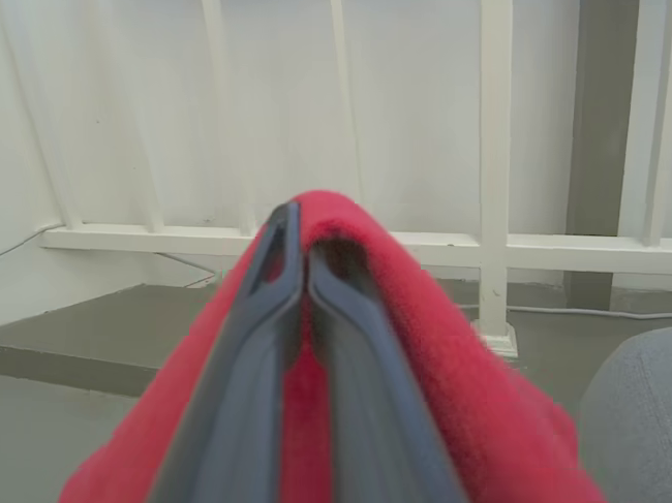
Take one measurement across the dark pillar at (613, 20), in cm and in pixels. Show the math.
True span: about 8.3 cm
Opposite edges: (580, 18), (637, 22)
Span in the image = sqrt((637 - 580)^2 + (22 - 18)^2) = 57 px
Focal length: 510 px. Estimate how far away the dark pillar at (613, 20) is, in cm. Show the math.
Distance = focal length * true span / span in the image = 510 * 8.3 / 57 = 74.3 cm
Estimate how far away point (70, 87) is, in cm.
98.1
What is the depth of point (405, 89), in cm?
95.3
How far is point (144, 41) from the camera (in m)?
1.056
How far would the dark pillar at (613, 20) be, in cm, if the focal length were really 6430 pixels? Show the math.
Distance = focal length * true span / span in the image = 6430 * 8.3 / 57 = 936.3 cm
